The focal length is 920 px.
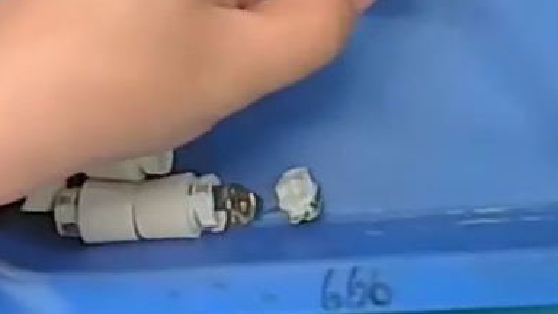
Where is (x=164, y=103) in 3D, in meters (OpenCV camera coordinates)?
(-0.028, -0.013, 0.224)

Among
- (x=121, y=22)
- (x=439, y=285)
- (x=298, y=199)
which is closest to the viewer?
(x=121, y=22)

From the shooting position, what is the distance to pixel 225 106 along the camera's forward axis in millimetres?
231

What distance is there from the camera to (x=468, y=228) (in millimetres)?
288

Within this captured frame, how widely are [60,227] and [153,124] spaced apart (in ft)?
0.315

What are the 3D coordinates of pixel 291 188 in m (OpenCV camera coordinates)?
(0.004, 0.010, 0.302)

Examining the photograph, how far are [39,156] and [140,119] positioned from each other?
0.084 feet

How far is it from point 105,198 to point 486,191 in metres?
0.128

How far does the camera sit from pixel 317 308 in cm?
27.7

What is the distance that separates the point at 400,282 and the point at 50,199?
0.394 ft

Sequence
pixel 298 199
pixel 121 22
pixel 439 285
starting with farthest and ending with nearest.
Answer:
pixel 298 199, pixel 439 285, pixel 121 22

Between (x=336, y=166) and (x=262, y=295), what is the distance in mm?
62

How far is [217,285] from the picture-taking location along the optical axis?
280 mm

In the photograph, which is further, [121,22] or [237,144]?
[237,144]

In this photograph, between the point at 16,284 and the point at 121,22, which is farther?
the point at 16,284

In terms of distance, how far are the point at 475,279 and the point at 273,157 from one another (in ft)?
0.273

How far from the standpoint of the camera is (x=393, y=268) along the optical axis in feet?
0.898

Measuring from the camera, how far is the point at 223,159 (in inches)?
12.47

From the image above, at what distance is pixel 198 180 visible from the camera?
0.993ft

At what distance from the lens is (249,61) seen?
0.227 meters

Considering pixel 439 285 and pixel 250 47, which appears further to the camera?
pixel 439 285

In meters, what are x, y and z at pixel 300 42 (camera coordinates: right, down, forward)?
(0.005, -0.029, 0.231)

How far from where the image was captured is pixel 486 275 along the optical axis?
0.272m
